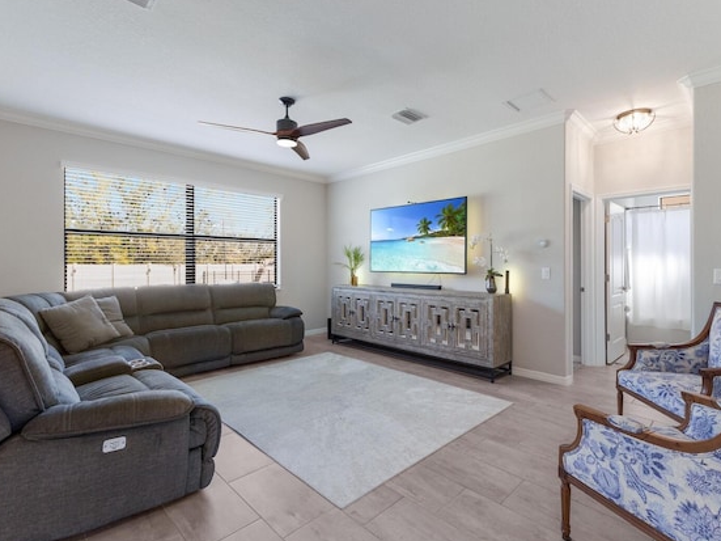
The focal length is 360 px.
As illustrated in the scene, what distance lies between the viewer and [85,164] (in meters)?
4.43

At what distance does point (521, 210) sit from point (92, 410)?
4087 millimetres

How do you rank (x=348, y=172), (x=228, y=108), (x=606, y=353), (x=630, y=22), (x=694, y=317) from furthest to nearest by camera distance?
(x=348, y=172), (x=606, y=353), (x=228, y=108), (x=694, y=317), (x=630, y=22)

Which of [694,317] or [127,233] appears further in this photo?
[127,233]

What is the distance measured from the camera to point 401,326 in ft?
15.6

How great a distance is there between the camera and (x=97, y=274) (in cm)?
460

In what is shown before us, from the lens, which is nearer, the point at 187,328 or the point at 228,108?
the point at 228,108

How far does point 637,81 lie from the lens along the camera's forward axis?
292cm

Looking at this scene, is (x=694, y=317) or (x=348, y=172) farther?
(x=348, y=172)

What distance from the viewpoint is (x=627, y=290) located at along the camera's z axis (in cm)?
496

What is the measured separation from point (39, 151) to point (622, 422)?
5643 mm

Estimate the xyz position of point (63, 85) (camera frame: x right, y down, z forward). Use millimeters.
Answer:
(-2589, -1616, 3357)

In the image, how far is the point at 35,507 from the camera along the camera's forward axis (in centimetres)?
165

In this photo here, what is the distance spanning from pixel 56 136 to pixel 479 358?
5319 millimetres

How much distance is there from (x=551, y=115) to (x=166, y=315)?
4976 mm

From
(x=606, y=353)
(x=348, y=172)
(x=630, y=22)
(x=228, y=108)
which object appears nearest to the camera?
(x=630, y=22)

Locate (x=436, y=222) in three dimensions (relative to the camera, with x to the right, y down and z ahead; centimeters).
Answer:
(103, -65, 479)

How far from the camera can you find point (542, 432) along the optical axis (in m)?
2.65

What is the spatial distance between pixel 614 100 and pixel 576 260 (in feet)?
6.29

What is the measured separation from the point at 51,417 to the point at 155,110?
322 centimetres

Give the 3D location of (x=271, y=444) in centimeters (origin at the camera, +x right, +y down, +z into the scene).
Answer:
(-63, 124, 261)

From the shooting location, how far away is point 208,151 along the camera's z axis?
17.0 ft

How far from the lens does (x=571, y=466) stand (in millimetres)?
1571
